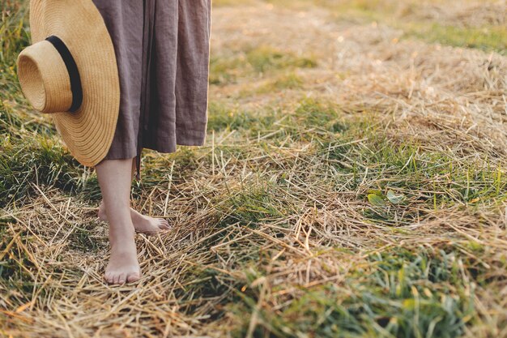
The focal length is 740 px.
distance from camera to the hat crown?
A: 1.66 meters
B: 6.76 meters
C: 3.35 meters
A
